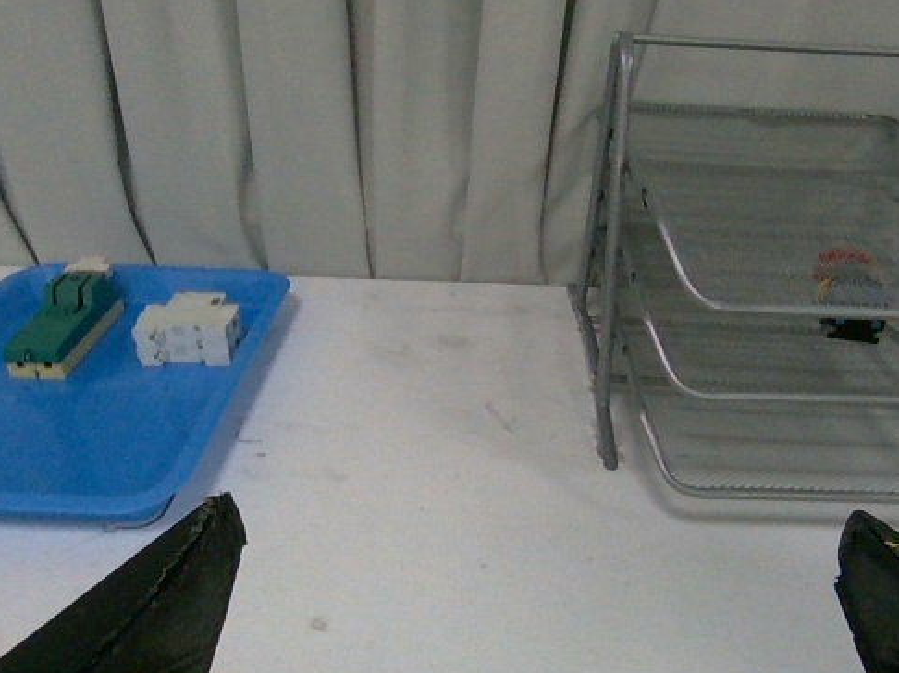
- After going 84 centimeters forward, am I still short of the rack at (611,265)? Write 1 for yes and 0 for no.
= 0
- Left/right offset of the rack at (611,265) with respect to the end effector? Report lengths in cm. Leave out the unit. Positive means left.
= -9.4
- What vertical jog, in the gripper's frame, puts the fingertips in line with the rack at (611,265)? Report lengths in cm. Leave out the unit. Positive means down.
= 13.5
